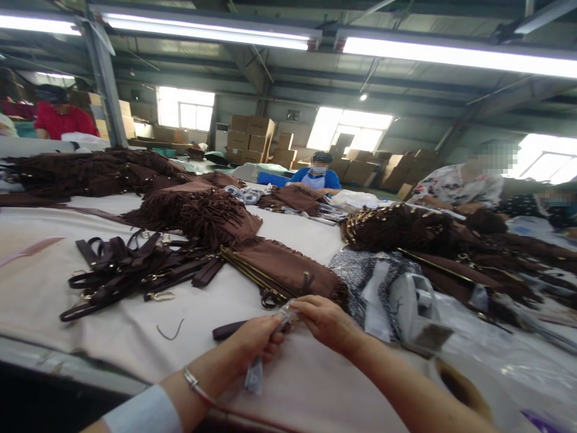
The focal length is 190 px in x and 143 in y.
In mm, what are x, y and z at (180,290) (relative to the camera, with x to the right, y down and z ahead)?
(-270, 243, 439)

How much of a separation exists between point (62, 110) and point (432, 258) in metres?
3.166

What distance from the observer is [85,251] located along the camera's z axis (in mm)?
495

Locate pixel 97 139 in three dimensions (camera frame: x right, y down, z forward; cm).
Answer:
(-163.3, -86.9, 144.3)

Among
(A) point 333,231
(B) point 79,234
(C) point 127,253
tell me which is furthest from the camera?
(A) point 333,231

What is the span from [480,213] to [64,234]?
2395 millimetres

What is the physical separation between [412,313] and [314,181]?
1.552 m

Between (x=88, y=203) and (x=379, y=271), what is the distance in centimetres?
124.6

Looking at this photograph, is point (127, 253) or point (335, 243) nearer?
point (127, 253)

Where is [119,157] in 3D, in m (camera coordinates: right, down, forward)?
(-0.954, -0.445, 0.968)

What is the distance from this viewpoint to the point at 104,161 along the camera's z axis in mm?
908

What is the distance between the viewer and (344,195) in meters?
1.488

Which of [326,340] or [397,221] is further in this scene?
[397,221]

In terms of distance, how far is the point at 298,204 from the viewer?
3.830 feet

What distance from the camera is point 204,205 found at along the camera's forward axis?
2.071 feet

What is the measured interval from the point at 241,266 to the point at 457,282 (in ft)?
2.265

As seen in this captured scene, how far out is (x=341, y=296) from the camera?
1.633ft

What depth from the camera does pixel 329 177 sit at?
184.4 centimetres

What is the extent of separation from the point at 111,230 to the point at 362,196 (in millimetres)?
1528

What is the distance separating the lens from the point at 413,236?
2.616 feet

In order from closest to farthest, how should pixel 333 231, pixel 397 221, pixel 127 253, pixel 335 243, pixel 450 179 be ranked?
1. pixel 127 253
2. pixel 397 221
3. pixel 335 243
4. pixel 333 231
5. pixel 450 179

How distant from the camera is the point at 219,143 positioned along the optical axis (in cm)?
711.2
